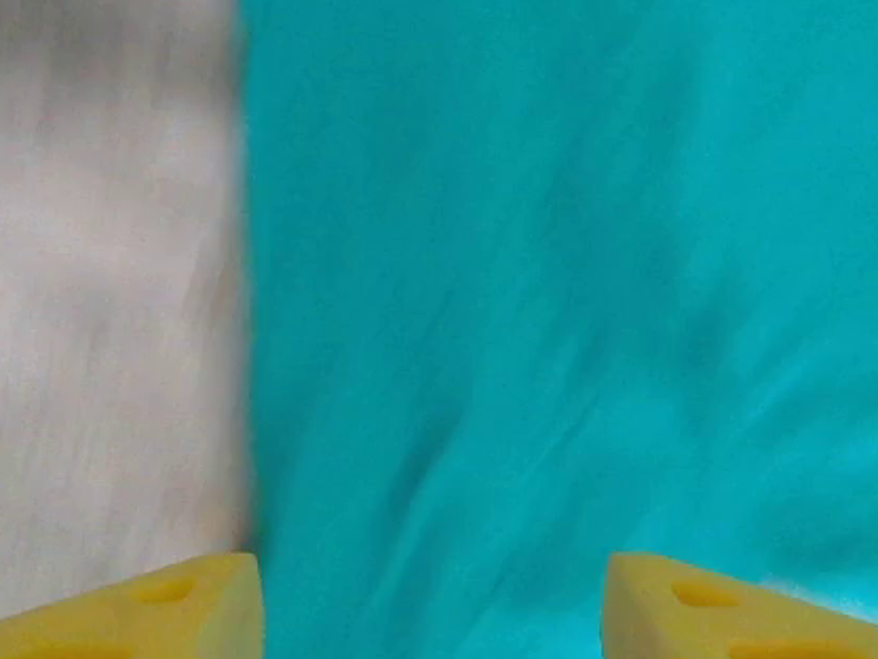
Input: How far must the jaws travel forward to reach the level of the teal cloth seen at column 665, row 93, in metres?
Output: About 0.193 metres.
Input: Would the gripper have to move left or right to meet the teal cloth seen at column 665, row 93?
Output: I'd say right.
